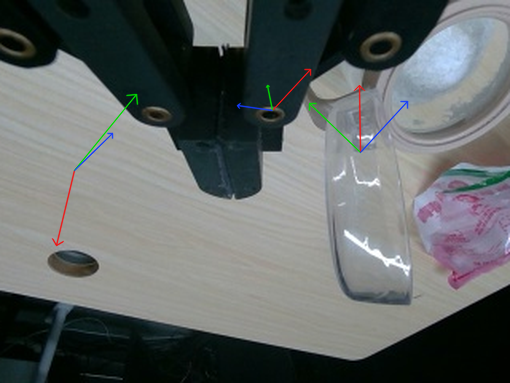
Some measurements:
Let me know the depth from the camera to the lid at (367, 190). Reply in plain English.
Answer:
The lid at (367, 190) sits 11.3 centimeters from the camera.
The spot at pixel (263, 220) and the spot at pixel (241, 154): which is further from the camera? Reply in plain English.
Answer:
Comparing the spot at pixel (241, 154) and the spot at pixel (263, 220), the more distant object is the spot at pixel (263, 220).
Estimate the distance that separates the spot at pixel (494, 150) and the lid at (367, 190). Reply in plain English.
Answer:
The lid at (367, 190) lies at a distance from the spot at pixel (494, 150) of about 27.9 centimeters.
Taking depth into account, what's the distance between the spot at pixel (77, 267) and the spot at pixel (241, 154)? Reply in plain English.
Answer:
The vector from the spot at pixel (77, 267) to the spot at pixel (241, 154) has a length of 37.6 centimeters.
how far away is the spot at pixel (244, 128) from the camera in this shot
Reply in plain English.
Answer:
From the viewpoint of this photo, the spot at pixel (244, 128) is 8.0 centimeters away.
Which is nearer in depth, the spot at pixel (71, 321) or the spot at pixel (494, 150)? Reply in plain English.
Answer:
Comparing the spot at pixel (71, 321) with the spot at pixel (494, 150), the nearer to the camera is the spot at pixel (494, 150).
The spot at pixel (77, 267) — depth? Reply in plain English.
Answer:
Seen from the camera, the spot at pixel (77, 267) lies at a depth of 39.2 centimeters.
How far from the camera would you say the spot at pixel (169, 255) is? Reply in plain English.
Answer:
From the viewpoint of this photo, the spot at pixel (169, 255) is 37.8 centimeters away.
